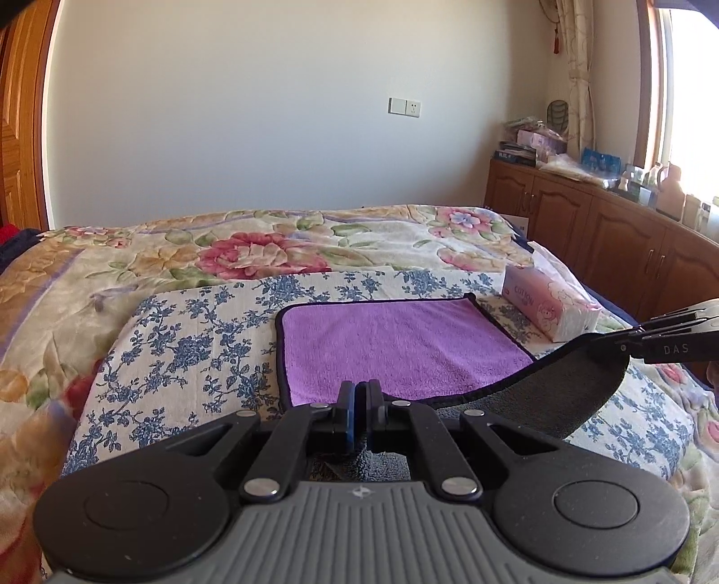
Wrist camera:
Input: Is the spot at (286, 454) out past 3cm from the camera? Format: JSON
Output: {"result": true}
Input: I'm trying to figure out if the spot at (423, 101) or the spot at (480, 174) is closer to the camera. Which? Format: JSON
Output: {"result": "spot at (423, 101)"}
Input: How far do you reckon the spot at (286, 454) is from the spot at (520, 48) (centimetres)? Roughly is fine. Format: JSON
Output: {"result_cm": 233}
